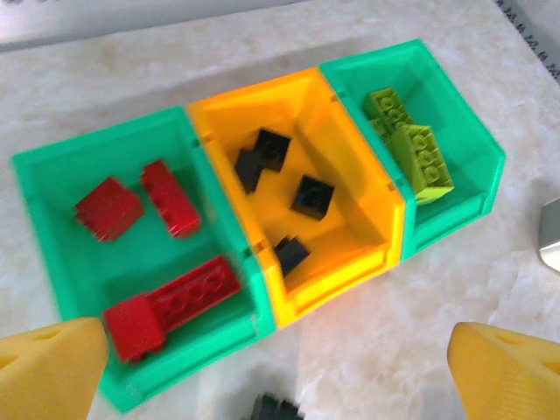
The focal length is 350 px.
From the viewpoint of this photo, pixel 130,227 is 30 centimetres away.
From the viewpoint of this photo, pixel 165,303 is 26 centimetres away.
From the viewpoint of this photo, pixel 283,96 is 30 centimetres away.
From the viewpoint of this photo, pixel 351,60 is 31 centimetres away.
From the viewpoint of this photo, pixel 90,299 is 23 centimetres away.
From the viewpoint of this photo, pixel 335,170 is 32 centimetres away.
